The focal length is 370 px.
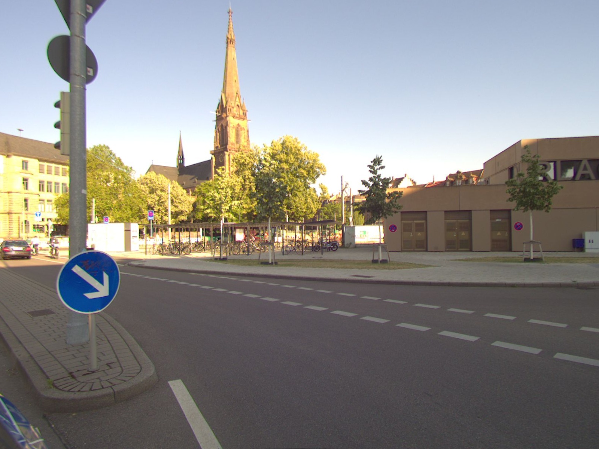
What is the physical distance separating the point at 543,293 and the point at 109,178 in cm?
8383

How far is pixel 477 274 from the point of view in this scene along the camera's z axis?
533 inches

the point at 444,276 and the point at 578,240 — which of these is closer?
the point at 444,276

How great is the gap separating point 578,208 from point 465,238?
7.23 meters

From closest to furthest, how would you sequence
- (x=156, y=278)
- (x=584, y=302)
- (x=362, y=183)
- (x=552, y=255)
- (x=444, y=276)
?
(x=584, y=302)
(x=444, y=276)
(x=156, y=278)
(x=362, y=183)
(x=552, y=255)

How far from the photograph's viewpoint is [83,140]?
4.73 m

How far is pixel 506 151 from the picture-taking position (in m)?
28.2

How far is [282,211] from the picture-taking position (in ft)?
66.1

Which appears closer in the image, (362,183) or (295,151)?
(362,183)

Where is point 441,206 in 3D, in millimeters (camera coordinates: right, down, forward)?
(10019, -1251, 26351)

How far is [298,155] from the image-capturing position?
241ft

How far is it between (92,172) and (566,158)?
82.6 m

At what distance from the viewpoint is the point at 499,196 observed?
2559 centimetres

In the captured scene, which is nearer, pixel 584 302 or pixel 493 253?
pixel 584 302

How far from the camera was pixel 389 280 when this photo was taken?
1139 cm

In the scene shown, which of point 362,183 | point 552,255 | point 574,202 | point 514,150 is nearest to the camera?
point 362,183

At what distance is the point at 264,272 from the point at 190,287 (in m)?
4.15

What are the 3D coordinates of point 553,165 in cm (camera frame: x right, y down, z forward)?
(1726, -392, 2526)

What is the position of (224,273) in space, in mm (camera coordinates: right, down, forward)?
(-2853, 1821, 14289)

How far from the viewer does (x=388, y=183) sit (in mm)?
20380

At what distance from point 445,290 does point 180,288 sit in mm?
7286

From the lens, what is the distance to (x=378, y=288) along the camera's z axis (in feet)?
34.2

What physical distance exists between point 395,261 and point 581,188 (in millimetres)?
13825
